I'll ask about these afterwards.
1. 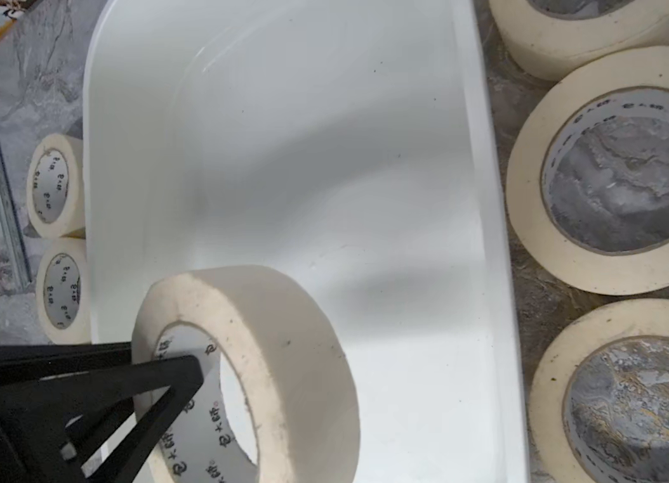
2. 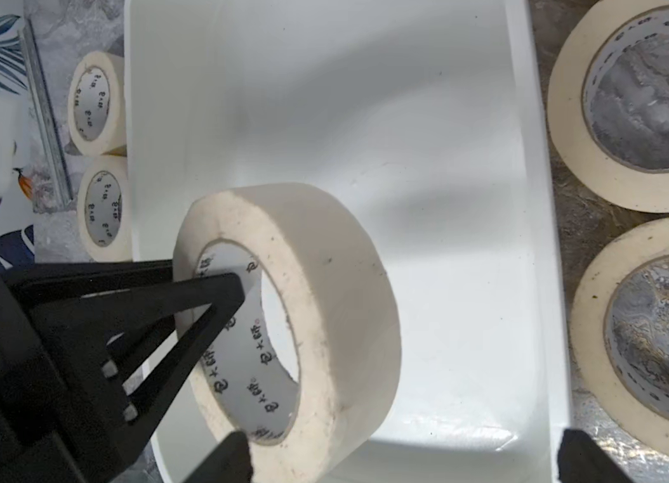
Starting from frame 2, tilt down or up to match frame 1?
up
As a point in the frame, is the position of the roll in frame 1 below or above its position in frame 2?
below
